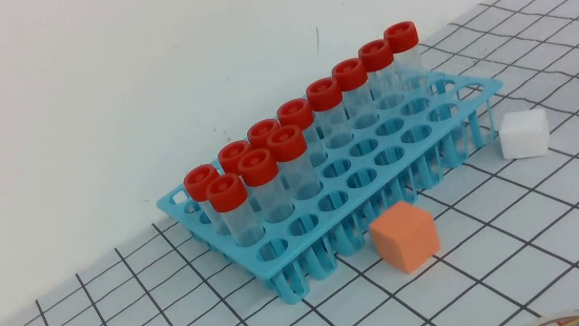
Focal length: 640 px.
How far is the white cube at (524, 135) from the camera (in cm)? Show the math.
Physical size ≈ 3.9 cm
Opposite edges: (521, 111), (527, 157)
Apparent size = √((527 - 521)² + (157 - 111)²) = 46 px
Depth = focal length × physical size / apparent size = 640 × 3.9 / 46 = 54.3 cm
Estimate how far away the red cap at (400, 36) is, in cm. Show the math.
Physical size ≈ 2.7 cm
Opposite edges: (390, 42), (416, 29)
Apparent size = √((416 - 390)² + (42 - 29)²) = 29 px
Depth = focal length × physical size / apparent size = 640 × 2.7 / 29 = 59.6 cm
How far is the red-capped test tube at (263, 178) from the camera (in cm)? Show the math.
Physical size ≈ 6.2 cm
Opposite edges: (250, 151), (284, 219)
Apparent size = √((284 - 250)² + (219 - 151)²) = 76 px
Depth = focal length × physical size / apparent size = 640 × 6.2 / 76 = 52.2 cm
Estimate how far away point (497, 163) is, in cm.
55.7
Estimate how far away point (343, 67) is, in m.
0.579
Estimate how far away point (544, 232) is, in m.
0.469
